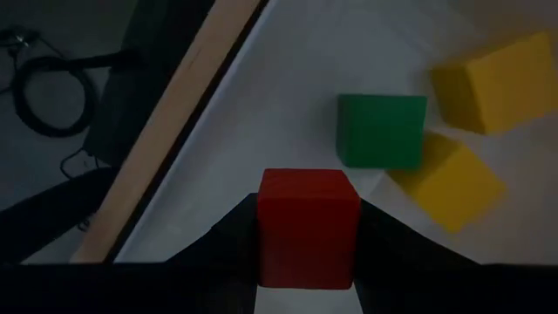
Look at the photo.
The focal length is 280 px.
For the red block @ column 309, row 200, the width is 0.028 m.
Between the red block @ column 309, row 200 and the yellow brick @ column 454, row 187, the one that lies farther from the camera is the yellow brick.
